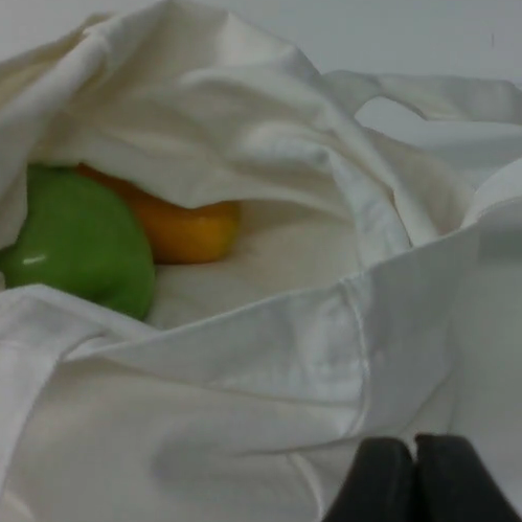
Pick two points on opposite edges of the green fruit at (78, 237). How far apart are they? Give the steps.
True size ~ 5.4 cm
Opposite edges: (23, 224), (151, 255)
Size in pixels = sqrt((151 - 23)**2 + (255 - 224)**2) = 132 px
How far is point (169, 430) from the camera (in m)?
0.269
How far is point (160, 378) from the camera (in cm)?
26.7
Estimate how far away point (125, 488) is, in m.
0.266
